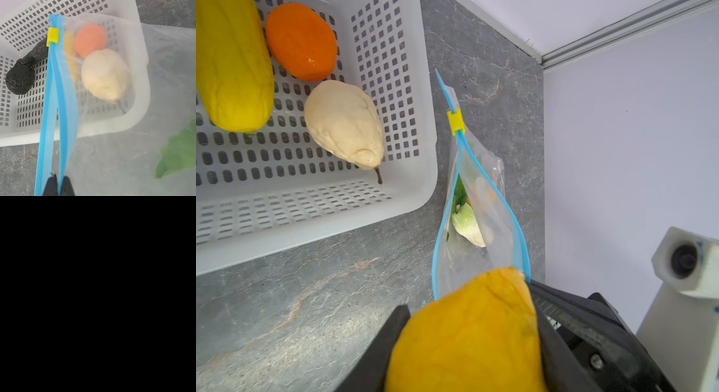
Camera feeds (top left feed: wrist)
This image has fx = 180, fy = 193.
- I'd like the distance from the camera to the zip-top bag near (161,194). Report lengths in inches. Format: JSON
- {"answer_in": 10.7}
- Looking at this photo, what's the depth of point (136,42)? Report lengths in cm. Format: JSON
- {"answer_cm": 21.5}
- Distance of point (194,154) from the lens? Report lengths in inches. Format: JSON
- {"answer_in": 10.6}
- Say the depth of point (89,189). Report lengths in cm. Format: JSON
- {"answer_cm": 30.8}
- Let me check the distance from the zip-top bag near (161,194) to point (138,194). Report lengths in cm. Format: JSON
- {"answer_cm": 2.8}
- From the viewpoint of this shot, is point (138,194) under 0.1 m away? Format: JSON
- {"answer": false}
